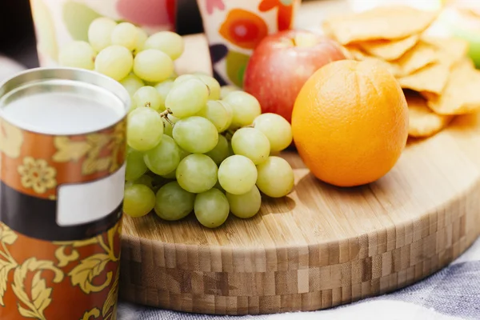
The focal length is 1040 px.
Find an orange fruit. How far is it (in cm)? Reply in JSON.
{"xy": [350, 122], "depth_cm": 65.4}
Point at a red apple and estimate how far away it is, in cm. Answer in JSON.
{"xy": [286, 67], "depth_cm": 74.2}
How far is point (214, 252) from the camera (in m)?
0.64
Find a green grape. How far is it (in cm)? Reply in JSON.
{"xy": [195, 134], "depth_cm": 62.9}
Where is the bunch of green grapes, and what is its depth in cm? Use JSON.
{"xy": [186, 131], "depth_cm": 63.1}
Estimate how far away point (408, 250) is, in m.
0.67
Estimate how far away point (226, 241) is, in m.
0.65
